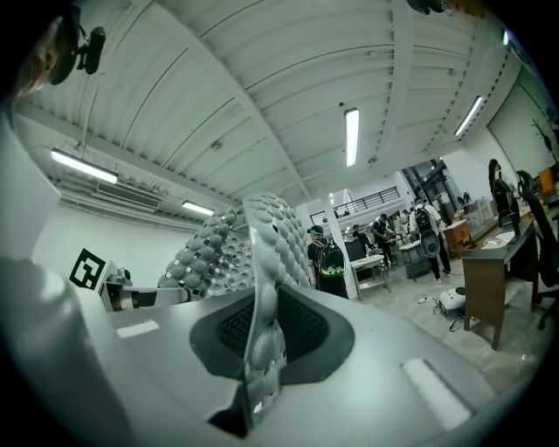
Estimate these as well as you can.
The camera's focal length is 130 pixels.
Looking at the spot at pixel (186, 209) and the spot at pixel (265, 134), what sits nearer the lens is the spot at pixel (265, 134).
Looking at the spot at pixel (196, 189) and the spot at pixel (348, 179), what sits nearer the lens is the spot at pixel (196, 189).
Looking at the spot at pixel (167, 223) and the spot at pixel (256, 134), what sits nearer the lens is the spot at pixel (256, 134).
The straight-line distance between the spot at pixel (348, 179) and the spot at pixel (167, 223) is 4.7 m.
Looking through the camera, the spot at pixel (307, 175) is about 2.9 m away.
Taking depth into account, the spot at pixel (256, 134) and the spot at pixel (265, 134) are 0.2 m apart.
